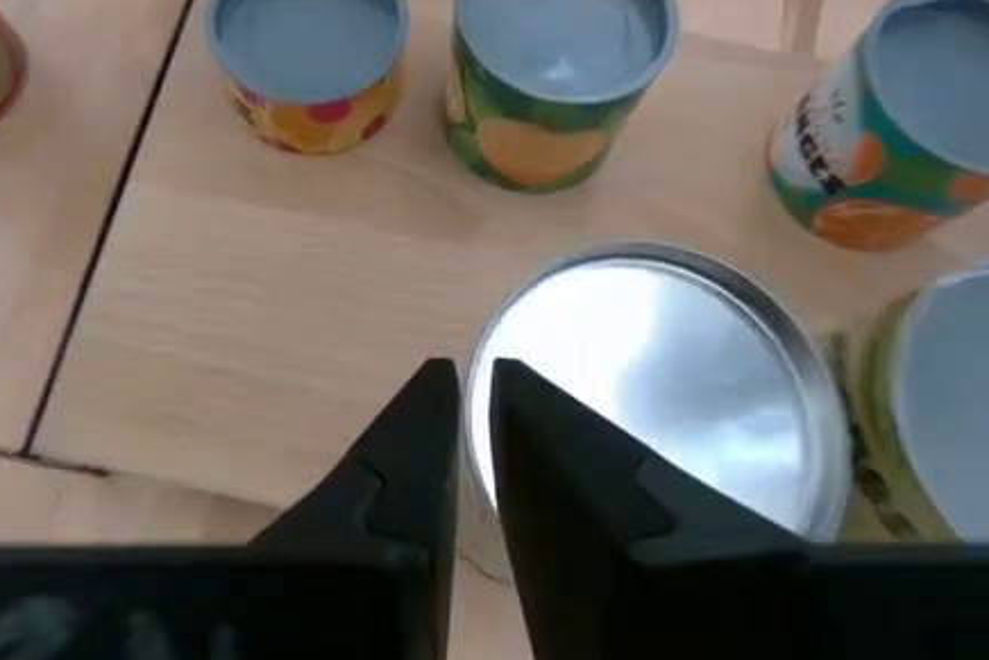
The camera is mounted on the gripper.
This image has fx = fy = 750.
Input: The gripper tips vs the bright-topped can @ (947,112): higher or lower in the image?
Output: lower
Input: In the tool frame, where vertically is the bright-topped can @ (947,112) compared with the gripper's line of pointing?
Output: 2.7 cm up
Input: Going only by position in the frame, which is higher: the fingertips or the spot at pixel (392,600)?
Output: the fingertips
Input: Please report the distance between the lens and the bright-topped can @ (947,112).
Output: 21.0 cm
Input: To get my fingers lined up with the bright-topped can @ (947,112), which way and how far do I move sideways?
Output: 14.2 cm to the right
